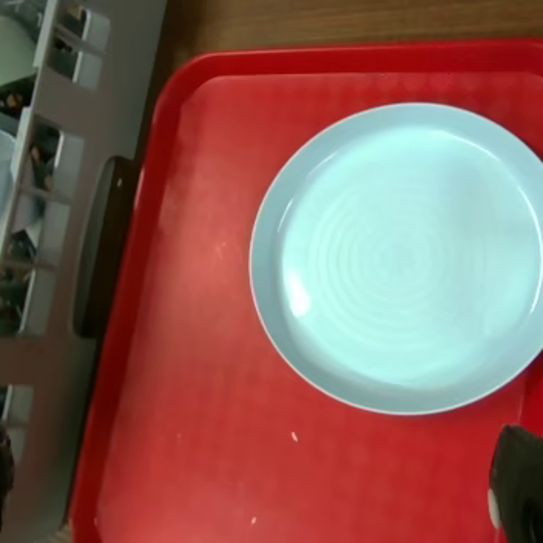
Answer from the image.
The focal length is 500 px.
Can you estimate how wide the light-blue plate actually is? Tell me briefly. Around 18.6 cm, I'd say.
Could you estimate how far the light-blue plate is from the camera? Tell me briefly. I'd say 30.7 cm.
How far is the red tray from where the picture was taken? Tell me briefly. That's 34.1 cm.
